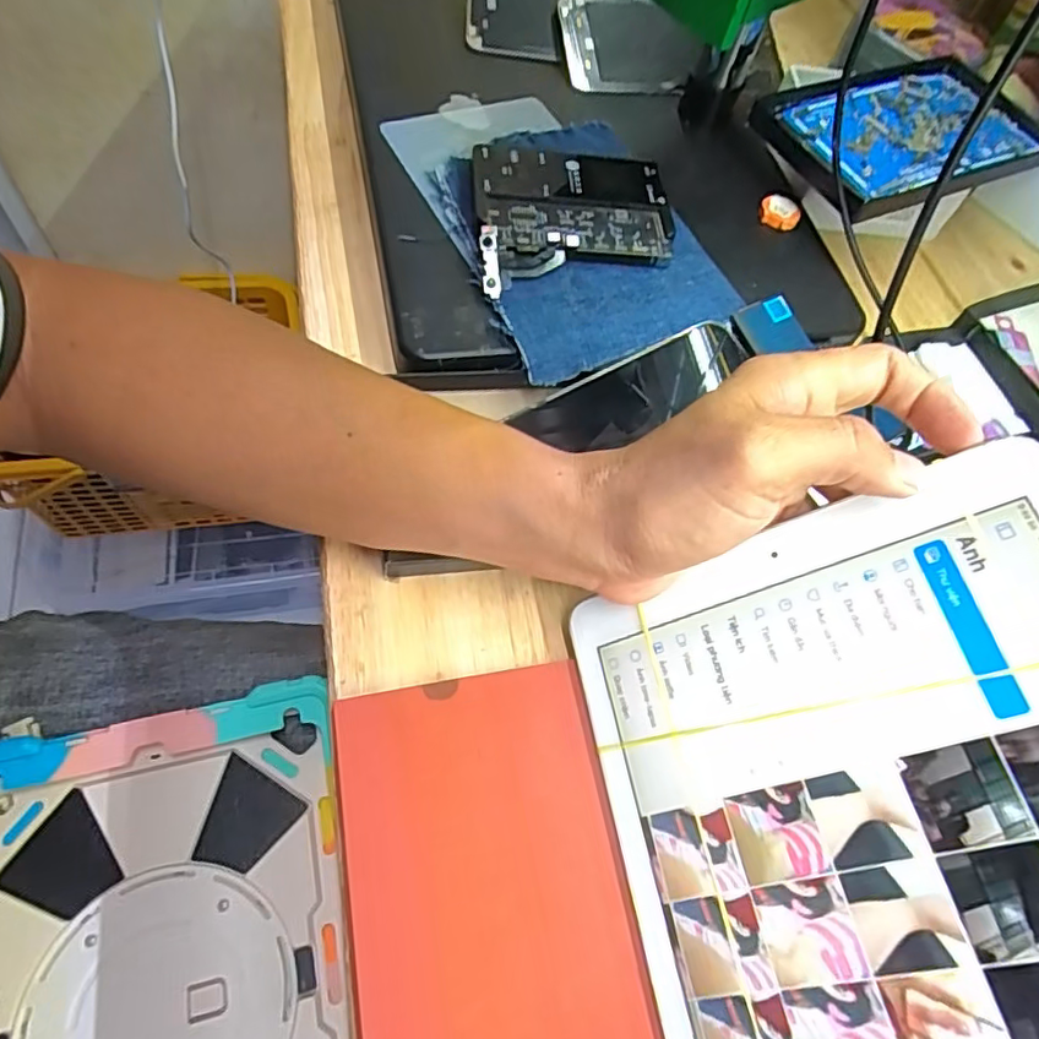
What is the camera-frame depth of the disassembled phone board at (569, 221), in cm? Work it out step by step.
Opposite edges: (476, 218), (673, 220)
Physical size across the line of sight ≈ 10.3 cm
Apparent size = √((673 - 476)² + (220 - 218)²) = 197 px
Focal length ≈ 690 px
Distance from the camera = focal length × physical size / apparent size = 690 × 10.3 / 197 = 36.1 cm
